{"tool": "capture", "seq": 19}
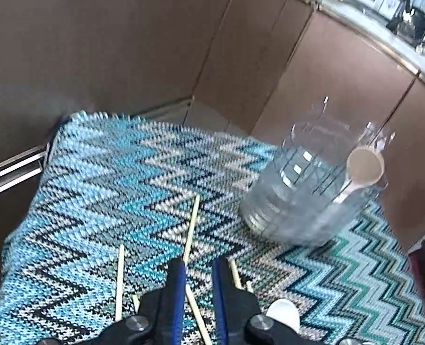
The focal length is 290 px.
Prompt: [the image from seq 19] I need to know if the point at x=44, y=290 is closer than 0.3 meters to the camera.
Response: yes

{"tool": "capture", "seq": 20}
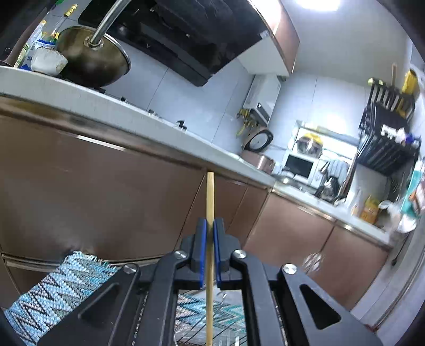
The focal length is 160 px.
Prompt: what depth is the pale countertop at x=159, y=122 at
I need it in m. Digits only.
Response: 0.310

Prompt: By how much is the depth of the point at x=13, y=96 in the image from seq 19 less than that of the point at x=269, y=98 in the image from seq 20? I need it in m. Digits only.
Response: 1.071

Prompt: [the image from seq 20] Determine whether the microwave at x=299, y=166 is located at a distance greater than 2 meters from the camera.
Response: no

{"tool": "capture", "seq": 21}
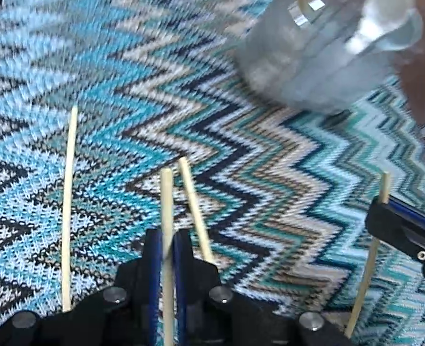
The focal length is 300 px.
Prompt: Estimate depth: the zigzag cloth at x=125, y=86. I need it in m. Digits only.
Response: 0.221

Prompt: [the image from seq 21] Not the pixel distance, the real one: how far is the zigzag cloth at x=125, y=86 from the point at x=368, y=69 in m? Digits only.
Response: 0.214

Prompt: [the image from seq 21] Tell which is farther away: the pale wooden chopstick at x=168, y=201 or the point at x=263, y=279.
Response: point at x=263, y=279

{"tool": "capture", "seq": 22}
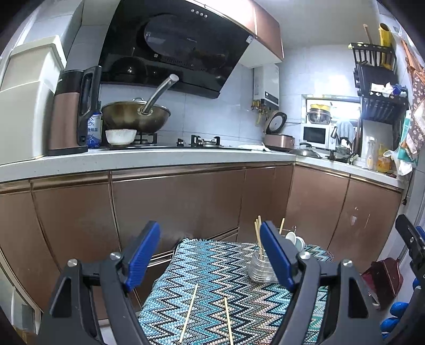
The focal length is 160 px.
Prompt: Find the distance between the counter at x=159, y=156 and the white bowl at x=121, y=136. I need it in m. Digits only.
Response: 0.148

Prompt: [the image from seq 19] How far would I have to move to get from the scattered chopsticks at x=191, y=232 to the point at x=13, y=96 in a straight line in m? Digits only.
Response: 0.274

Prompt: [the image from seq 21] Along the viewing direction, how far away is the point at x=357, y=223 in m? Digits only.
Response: 0.267

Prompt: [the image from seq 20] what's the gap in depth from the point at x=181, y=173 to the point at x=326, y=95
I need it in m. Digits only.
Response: 0.814

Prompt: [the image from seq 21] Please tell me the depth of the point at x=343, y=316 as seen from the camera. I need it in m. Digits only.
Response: 0.225

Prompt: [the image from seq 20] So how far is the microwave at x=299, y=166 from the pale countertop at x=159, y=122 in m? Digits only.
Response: 1.352

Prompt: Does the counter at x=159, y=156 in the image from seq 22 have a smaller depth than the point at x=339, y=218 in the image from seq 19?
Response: no

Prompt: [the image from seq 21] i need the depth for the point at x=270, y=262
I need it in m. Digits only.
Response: 0.216

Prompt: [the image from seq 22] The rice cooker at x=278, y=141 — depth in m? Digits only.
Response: 1.474

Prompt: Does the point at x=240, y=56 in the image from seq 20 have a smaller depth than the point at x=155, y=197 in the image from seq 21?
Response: no

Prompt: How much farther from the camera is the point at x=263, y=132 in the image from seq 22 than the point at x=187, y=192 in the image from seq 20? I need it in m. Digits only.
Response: 1.225

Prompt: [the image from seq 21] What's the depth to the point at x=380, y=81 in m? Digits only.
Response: 0.250

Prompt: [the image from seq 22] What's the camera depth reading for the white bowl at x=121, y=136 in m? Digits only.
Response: 0.447

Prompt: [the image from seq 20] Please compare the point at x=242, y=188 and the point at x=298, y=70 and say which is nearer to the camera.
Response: point at x=242, y=188

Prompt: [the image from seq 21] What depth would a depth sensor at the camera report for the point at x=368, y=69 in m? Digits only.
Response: 0.228

